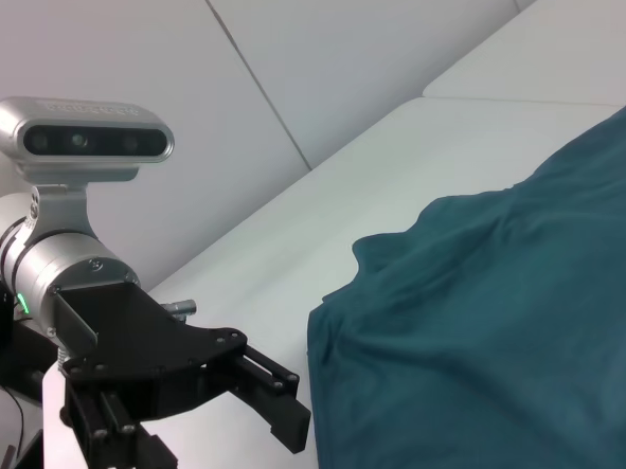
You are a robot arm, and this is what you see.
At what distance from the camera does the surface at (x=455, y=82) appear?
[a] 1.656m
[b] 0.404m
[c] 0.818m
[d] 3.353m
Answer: [c] 0.818m
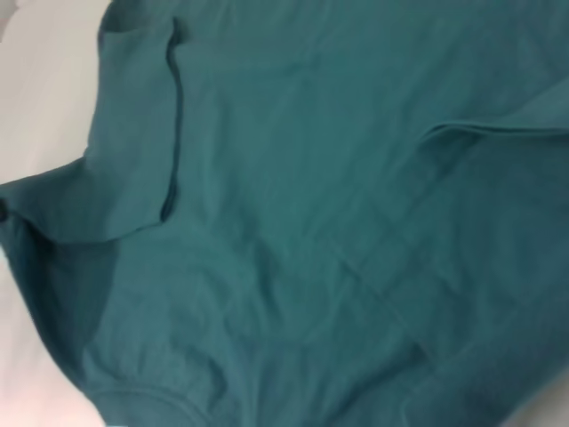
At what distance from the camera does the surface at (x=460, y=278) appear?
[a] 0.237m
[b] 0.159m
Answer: [a] 0.237m
